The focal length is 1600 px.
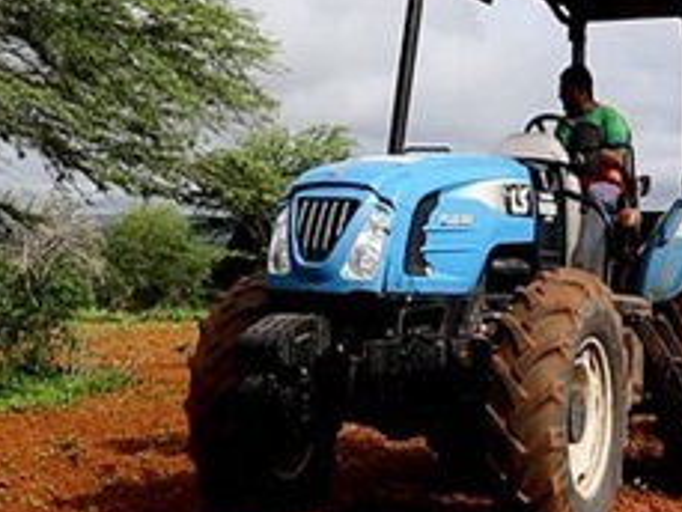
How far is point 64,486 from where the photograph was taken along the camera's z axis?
29.3 ft

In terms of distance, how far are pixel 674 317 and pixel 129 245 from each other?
110ft

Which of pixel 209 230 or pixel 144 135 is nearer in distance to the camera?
pixel 144 135

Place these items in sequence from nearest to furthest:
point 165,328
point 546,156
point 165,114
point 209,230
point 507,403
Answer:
point 507,403 → point 546,156 → point 165,114 → point 165,328 → point 209,230

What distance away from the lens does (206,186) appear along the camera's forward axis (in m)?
16.0

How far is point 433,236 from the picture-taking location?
688 centimetres

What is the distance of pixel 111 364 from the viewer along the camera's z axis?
18.7 metres

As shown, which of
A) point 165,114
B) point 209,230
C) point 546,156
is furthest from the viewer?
point 209,230

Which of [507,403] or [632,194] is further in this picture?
[632,194]

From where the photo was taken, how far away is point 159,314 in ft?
119

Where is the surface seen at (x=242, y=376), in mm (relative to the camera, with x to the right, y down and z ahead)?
(-417, 518, 6900)

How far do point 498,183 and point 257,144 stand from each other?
391 inches

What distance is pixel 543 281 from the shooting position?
678 cm

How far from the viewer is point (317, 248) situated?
6890 millimetres

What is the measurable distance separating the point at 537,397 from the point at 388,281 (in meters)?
0.86

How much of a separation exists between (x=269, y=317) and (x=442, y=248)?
795mm

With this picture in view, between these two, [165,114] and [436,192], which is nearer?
[436,192]

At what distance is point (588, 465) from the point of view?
7.09 m

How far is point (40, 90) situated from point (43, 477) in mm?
6026

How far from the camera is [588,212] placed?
786 centimetres

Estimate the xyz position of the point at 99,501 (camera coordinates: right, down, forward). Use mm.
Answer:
(-1237, 1268, 8344)

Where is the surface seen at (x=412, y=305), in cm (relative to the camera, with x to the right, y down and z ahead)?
(31, 21, 689)

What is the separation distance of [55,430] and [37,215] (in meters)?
5.04
